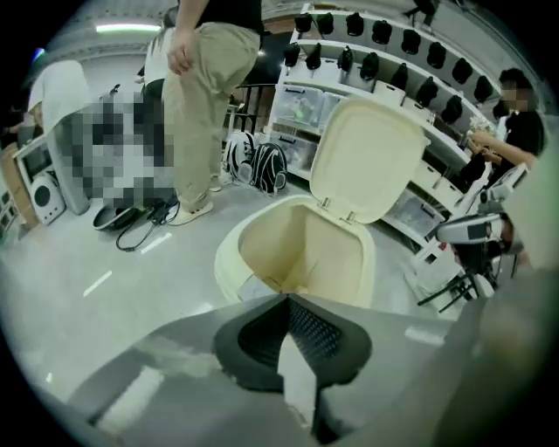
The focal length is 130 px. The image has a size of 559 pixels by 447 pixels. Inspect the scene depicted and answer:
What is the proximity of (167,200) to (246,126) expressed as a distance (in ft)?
5.552

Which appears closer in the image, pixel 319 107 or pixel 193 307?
pixel 193 307

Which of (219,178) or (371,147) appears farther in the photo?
(219,178)

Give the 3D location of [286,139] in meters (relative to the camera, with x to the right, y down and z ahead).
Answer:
(0.041, -0.812, 1.102)

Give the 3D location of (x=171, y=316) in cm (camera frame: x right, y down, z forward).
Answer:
(-39.4, 32.2, 33.1)

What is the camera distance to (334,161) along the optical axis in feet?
0.854

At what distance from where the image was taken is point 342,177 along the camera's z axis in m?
0.262

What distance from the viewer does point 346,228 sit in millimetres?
264

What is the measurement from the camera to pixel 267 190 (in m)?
1.075

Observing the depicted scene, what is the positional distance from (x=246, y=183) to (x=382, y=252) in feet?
4.278

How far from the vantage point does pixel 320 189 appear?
0.290m

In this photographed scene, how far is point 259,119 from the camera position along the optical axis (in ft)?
5.380

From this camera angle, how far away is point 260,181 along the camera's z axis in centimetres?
105.3

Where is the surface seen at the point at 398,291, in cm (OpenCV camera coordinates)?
(79.3, 44.6, 67.4)

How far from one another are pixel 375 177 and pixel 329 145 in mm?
118

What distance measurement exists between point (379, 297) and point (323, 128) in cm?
127.0

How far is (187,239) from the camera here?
58.1 cm

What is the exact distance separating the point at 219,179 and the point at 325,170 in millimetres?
921

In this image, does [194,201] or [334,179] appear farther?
[194,201]

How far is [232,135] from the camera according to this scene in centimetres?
103.3

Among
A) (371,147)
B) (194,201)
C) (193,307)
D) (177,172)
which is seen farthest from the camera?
(194,201)

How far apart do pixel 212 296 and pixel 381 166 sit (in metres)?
0.647

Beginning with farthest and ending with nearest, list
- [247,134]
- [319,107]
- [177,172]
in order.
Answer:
[247,134], [319,107], [177,172]
